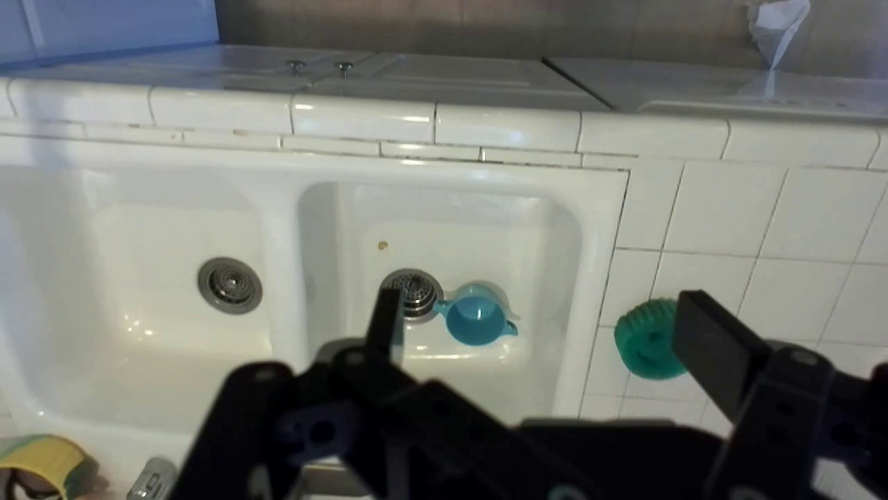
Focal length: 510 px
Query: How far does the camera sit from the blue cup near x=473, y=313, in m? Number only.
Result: 0.845
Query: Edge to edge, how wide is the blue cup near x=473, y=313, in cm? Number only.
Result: 9.5
